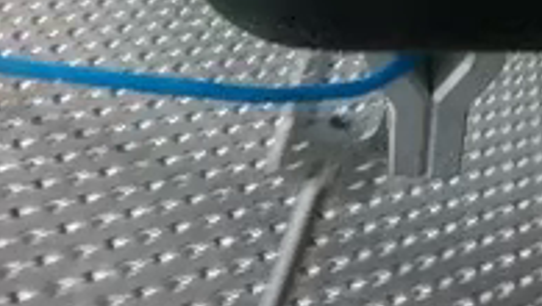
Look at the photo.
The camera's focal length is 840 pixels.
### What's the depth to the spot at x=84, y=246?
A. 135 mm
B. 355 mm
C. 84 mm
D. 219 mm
B

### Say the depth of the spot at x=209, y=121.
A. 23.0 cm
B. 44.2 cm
B

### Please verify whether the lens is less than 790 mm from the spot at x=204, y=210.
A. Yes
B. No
A

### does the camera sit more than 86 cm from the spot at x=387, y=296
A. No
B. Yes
A

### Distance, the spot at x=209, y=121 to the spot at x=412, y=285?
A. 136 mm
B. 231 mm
A

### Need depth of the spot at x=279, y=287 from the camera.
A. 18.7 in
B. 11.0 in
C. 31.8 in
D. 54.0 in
B

